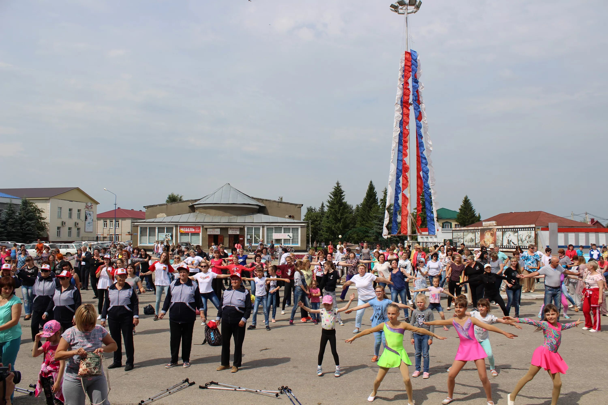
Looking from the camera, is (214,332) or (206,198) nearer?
(214,332)

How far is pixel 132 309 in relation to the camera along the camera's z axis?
7152mm

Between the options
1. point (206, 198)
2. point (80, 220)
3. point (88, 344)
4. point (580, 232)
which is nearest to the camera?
point (88, 344)

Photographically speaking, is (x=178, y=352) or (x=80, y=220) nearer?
(x=178, y=352)

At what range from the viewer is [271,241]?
46.9 metres

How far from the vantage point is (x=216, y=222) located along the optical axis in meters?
48.3

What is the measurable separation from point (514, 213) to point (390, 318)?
236 feet

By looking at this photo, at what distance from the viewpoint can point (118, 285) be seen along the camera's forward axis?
718 cm

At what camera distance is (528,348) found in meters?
8.20

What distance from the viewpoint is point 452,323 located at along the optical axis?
5.95 meters

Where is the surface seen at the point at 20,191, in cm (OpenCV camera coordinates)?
(-4789, -190, 7306)

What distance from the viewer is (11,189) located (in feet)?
248

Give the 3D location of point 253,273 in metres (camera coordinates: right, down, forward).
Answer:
(-1.45, 2.04, 12.38)

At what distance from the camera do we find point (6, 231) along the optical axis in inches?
2050

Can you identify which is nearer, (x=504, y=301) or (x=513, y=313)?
(x=513, y=313)

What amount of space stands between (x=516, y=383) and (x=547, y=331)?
51.0 inches

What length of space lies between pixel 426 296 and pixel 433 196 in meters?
16.4

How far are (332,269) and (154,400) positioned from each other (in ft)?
20.7

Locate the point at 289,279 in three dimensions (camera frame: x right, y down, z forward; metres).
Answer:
(-0.41, 2.11, 11.81)

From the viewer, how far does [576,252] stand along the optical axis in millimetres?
17891

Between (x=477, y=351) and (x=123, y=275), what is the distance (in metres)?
5.52

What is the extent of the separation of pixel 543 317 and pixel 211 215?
46680mm

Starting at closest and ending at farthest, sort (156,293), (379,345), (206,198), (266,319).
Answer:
(379,345), (266,319), (156,293), (206,198)
